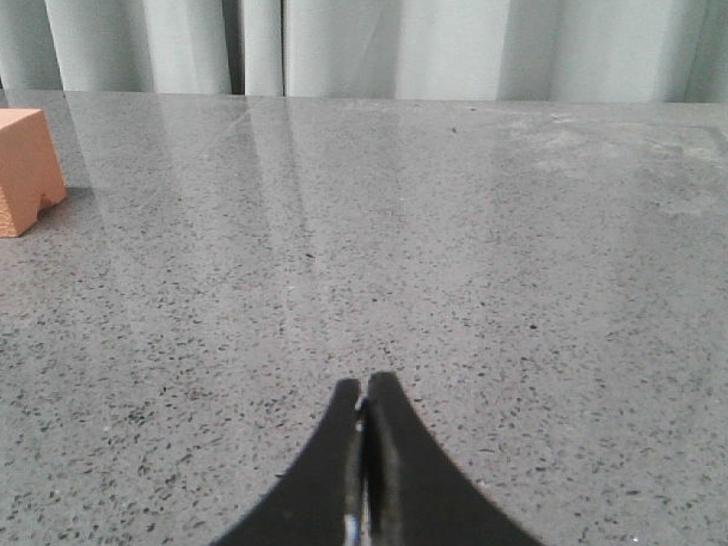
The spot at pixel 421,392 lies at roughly 231 mm from the camera.
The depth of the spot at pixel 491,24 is 585 mm.
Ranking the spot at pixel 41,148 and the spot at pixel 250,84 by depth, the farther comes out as the spot at pixel 250,84.
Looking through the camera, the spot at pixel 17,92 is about 670 mm away.
